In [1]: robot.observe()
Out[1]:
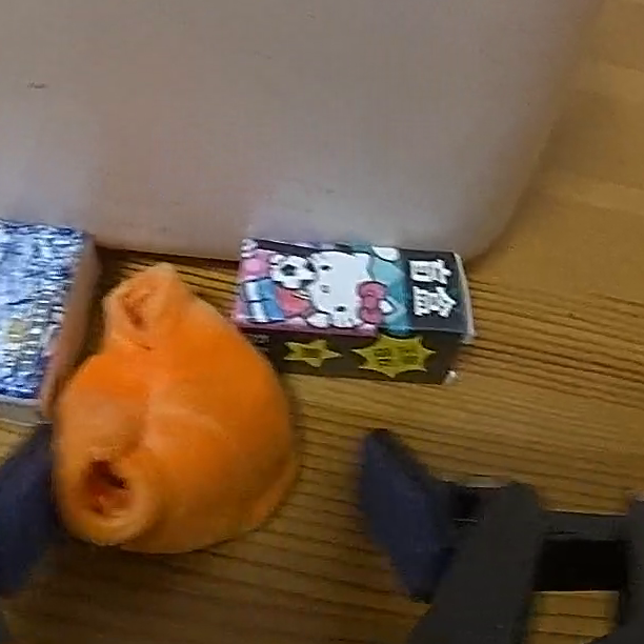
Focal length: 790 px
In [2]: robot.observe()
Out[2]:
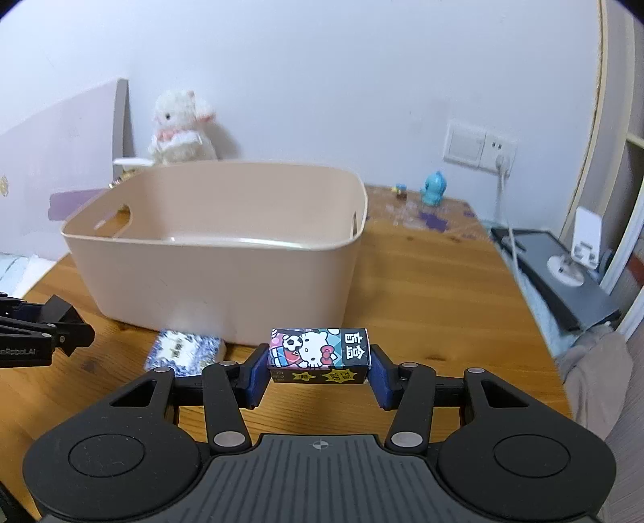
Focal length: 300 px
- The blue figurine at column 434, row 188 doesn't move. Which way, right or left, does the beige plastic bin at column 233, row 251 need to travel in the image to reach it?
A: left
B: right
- B
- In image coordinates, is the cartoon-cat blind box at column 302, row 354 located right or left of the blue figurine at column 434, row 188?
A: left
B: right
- A
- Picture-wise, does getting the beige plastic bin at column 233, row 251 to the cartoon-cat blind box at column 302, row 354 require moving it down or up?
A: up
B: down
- B
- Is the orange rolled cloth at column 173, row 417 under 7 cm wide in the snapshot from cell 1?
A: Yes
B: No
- A
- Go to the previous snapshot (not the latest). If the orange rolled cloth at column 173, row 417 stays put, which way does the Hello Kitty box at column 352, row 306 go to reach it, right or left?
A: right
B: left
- B
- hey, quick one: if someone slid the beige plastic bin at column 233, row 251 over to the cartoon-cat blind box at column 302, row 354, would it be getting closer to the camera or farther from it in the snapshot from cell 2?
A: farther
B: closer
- B
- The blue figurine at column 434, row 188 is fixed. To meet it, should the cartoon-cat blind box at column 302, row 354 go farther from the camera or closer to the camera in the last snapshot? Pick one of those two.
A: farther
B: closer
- A
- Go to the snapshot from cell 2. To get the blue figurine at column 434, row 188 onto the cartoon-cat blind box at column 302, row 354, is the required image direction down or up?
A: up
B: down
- B
